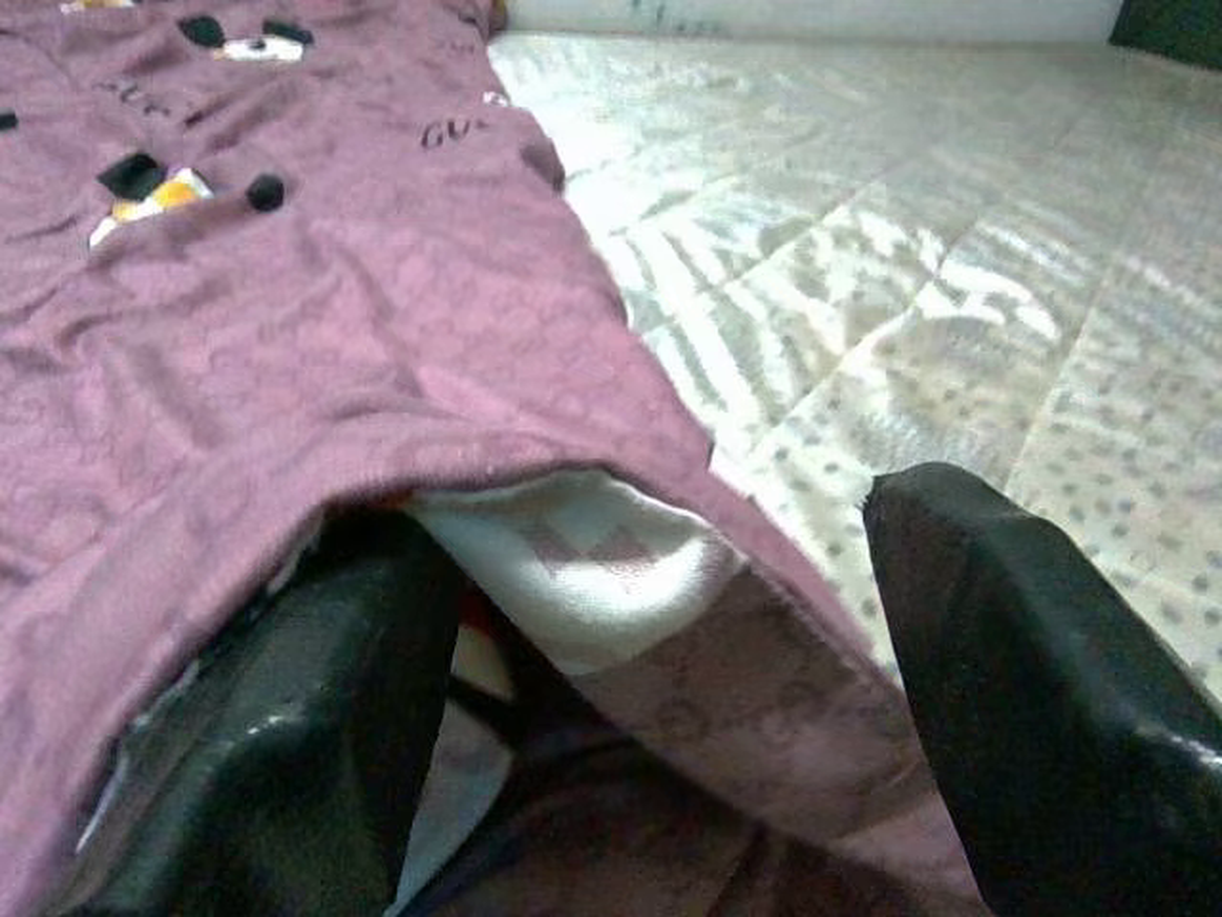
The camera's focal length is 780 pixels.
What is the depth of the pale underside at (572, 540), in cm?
8.3
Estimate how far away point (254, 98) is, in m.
0.679
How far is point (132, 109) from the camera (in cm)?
63.6
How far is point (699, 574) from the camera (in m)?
0.084
